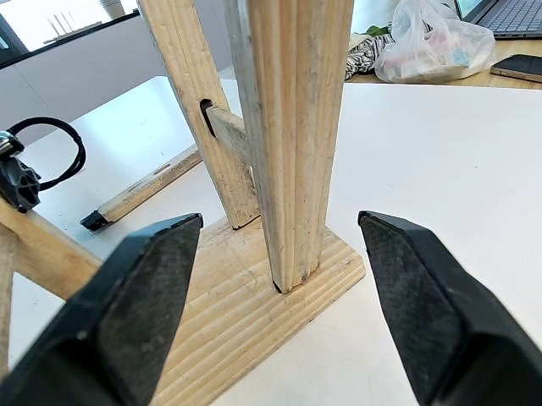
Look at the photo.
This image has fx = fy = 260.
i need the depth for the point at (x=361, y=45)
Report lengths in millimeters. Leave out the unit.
558

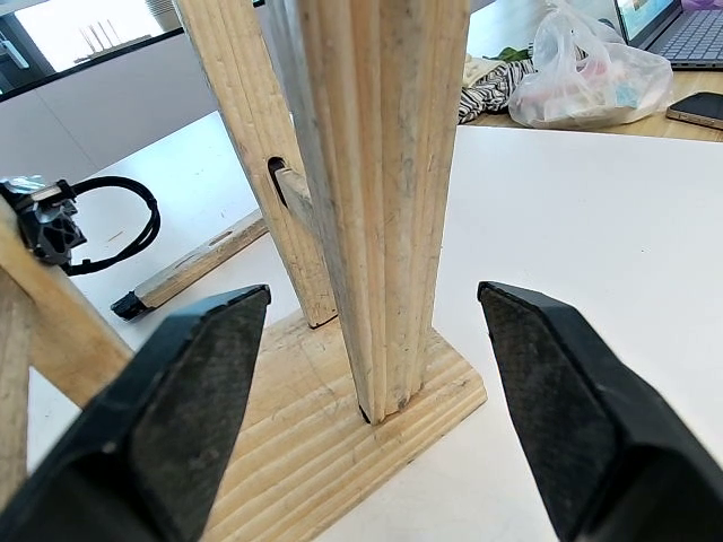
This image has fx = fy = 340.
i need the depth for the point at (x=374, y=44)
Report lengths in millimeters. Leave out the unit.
67

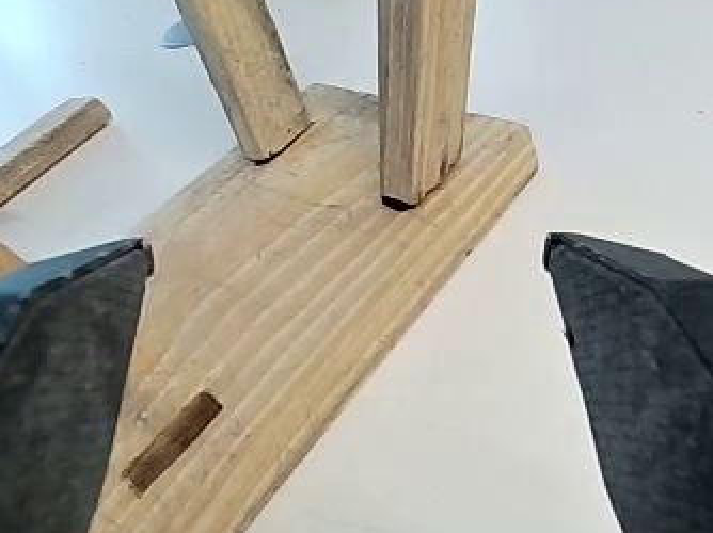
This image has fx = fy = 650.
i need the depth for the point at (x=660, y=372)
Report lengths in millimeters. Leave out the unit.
71

